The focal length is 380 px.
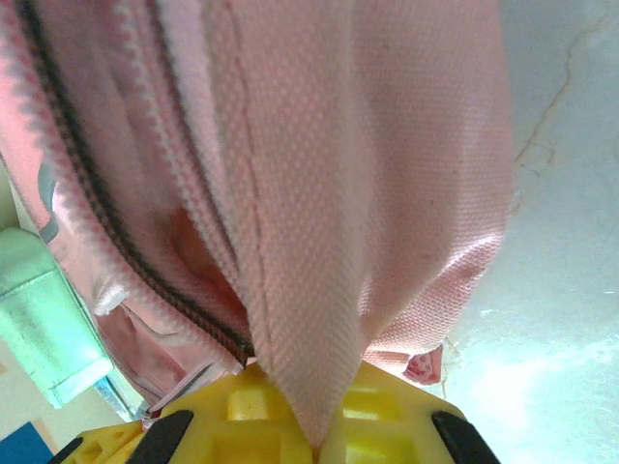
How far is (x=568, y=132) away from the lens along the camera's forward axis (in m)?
0.092

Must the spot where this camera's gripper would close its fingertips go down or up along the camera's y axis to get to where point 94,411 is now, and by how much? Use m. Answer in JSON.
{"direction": "down", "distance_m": 0.348}

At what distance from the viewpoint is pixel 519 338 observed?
0.413 ft

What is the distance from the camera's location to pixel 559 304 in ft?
0.369

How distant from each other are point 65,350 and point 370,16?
0.633m

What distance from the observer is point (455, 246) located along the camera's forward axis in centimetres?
9.6

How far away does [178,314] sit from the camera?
8.0cm

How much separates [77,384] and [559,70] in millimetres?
682

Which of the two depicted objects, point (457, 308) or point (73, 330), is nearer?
point (457, 308)

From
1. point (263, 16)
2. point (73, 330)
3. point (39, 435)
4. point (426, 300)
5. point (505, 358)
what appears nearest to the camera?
point (263, 16)

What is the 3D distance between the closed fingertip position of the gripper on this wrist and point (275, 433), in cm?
3.6

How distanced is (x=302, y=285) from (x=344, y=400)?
25 mm

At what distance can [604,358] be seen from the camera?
111 millimetres

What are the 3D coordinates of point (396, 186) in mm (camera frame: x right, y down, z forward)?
(21, -11, 89)

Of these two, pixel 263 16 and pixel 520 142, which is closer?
pixel 263 16

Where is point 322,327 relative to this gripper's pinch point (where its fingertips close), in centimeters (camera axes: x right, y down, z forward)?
(0.1, -1.6, -2.5)

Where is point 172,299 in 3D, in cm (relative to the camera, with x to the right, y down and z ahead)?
(-2.9, 1.4, 8.0)

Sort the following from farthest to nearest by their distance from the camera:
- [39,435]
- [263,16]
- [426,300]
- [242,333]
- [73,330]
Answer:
[39,435], [73,330], [426,300], [242,333], [263,16]

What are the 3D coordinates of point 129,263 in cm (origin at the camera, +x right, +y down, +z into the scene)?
(-3.6, 0.6, 7.6)

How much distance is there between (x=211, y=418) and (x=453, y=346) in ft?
0.363

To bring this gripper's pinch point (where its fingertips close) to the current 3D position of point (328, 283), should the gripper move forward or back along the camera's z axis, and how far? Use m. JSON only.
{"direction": "back", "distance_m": 0.026}

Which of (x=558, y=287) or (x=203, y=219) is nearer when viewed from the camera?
(x=203, y=219)

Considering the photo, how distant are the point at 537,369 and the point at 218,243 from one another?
0.387 ft

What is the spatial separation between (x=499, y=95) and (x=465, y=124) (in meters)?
0.015

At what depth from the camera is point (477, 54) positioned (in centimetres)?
8.7

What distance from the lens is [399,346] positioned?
119 mm

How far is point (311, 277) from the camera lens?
0.067 m
